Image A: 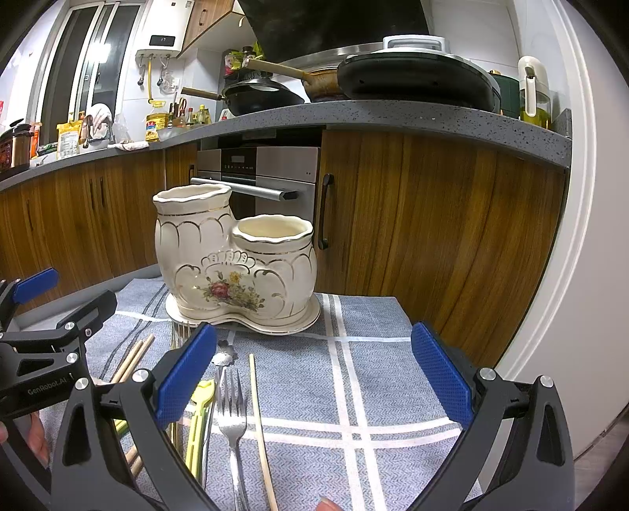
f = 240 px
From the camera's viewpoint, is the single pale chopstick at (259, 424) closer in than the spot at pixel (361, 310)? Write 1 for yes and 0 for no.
1
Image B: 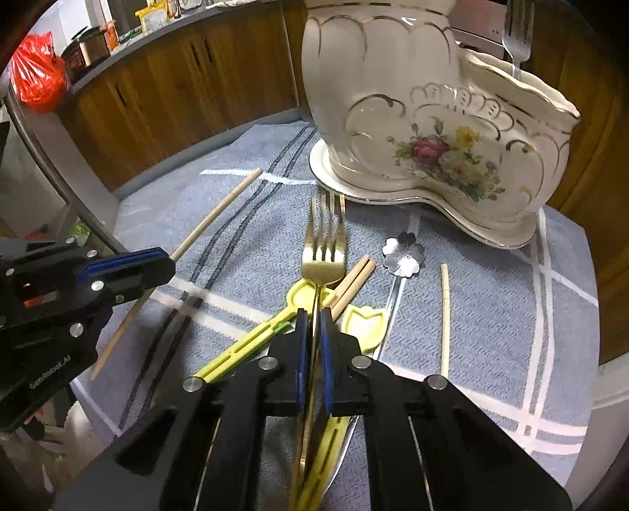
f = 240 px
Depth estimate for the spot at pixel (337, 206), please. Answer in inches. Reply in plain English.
The camera sees the spot at pixel (337, 206) at a depth of 6.6 inches.
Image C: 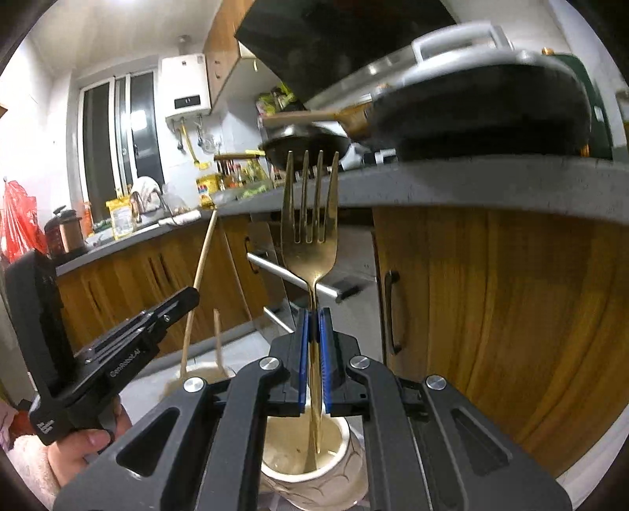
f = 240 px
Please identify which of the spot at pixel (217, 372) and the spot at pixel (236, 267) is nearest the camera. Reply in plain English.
For the spot at pixel (217, 372) versus the spot at pixel (236, 267), closer to the camera is the spot at pixel (217, 372).
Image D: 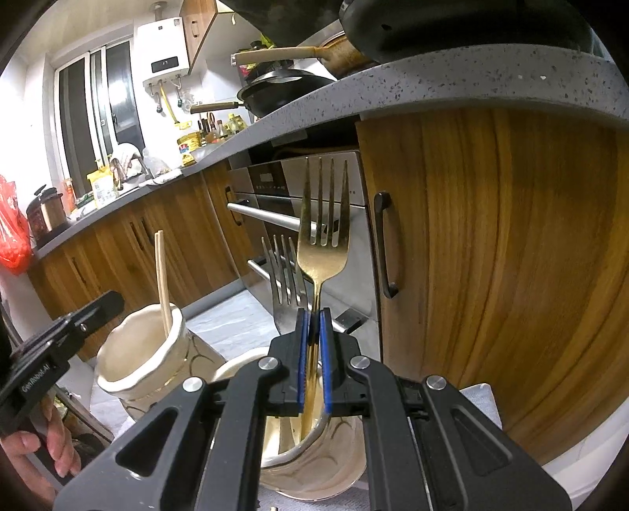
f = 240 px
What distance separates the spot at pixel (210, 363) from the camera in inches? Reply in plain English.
The z-distance from the camera to the spot at pixel (210, 363) is 5.6 inches.
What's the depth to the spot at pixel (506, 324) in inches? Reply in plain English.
By my estimate, the spot at pixel (506, 324) is 7.7 inches from the camera.
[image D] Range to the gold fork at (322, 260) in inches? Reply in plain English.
In camera coordinates, the gold fork at (322, 260) has a depth of 5.6 inches.
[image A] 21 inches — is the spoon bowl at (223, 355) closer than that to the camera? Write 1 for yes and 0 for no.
1
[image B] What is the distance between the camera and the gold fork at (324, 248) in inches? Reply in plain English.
The estimated depth of the gold fork at (324, 248) from the camera is 5.9 inches.
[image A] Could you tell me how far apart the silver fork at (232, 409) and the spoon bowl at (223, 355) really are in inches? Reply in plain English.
The silver fork at (232, 409) and the spoon bowl at (223, 355) sit about 2.5 inches from each other.
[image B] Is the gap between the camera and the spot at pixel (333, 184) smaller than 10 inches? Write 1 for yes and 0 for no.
1
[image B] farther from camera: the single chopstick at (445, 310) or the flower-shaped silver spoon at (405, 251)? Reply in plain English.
Of the single chopstick at (445, 310) and the flower-shaped silver spoon at (405, 251), the one farther from the camera is the flower-shaped silver spoon.
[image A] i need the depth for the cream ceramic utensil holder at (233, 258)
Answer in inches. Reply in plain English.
The picture puts the cream ceramic utensil holder at (233, 258) at a depth of 8.6 inches.
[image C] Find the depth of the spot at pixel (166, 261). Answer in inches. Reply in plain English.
Measured from the camera, the spot at pixel (166, 261) is 43.2 inches away.
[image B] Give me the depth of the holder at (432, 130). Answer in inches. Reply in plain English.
In camera coordinates, the holder at (432, 130) has a depth of 3.9 inches.
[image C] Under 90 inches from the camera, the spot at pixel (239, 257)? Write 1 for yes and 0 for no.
1
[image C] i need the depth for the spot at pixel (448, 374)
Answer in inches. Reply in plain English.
The estimated depth of the spot at pixel (448, 374) from the camera is 11.2 inches.
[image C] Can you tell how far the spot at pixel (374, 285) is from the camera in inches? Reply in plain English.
In camera coordinates, the spot at pixel (374, 285) has a depth of 14.7 inches.
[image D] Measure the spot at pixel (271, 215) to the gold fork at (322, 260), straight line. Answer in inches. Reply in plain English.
The 3D distance between the spot at pixel (271, 215) and the gold fork at (322, 260) comes to 13.7 inches.
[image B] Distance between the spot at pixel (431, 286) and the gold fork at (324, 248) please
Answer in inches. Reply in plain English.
The estimated distance from the gold fork at (324, 248) to the spot at pixel (431, 286) is 2.8 inches.
